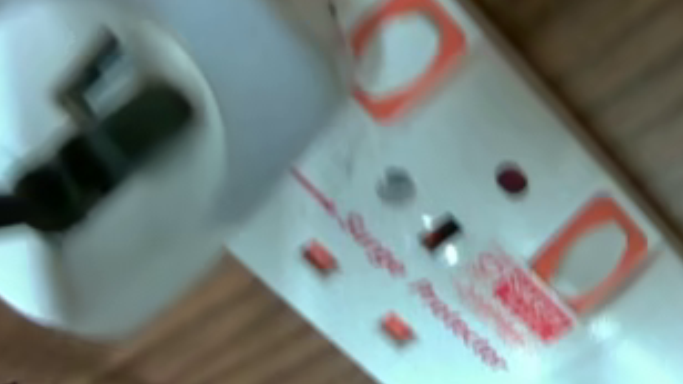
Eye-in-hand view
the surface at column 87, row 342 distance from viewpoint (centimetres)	20
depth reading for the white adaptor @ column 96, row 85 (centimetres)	10
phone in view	N
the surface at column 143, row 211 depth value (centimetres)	10
